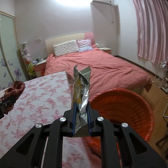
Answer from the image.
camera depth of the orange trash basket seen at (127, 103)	33.8 cm
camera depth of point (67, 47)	199.1 cm
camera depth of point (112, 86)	75.0 cm
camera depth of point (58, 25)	177.4 cm
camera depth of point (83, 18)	185.9 cm
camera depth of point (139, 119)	26.7 cm
